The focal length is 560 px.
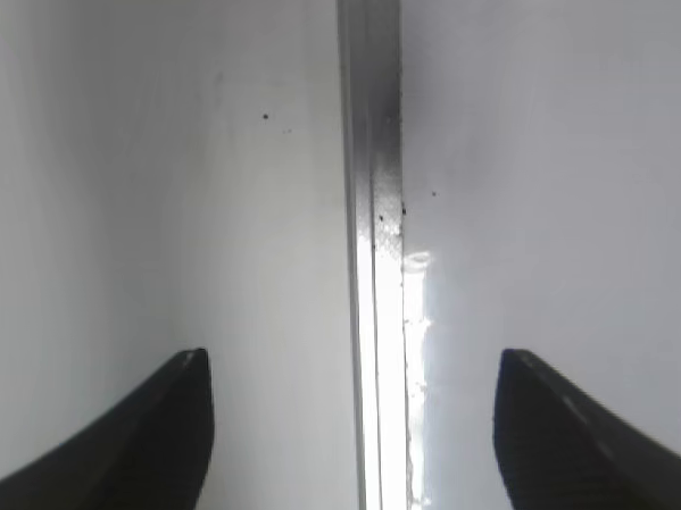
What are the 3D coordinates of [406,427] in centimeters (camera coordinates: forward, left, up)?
(22.6, -2.6, -6.9)

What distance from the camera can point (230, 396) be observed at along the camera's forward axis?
0.223 metres

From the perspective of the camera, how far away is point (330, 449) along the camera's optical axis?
23.0 cm

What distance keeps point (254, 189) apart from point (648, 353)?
0.162m

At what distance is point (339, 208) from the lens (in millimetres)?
202

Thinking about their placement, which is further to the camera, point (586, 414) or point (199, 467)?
point (199, 467)

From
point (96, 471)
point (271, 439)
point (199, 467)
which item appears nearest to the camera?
point (96, 471)

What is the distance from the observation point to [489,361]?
218 millimetres

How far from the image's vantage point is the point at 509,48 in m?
0.186

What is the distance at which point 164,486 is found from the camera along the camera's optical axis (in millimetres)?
96

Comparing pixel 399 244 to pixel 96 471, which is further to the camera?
pixel 399 244

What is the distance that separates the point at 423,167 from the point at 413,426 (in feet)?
0.339

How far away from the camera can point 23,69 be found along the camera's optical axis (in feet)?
0.614

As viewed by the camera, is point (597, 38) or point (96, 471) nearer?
point (96, 471)

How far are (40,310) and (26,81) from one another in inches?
3.29

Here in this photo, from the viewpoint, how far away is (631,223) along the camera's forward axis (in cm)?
20.4

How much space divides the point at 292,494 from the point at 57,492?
0.592 feet

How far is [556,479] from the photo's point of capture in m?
0.092

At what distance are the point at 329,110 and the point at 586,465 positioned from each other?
14.2cm

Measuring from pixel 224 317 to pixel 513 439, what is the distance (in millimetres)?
130

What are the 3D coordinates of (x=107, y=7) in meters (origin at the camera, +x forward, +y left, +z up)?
(0.182, 0.076, 0.081)

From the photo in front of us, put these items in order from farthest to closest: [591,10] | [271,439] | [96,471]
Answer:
[271,439] > [591,10] > [96,471]

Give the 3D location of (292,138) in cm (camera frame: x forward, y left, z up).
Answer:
(19.5, 1.7, 4.1)
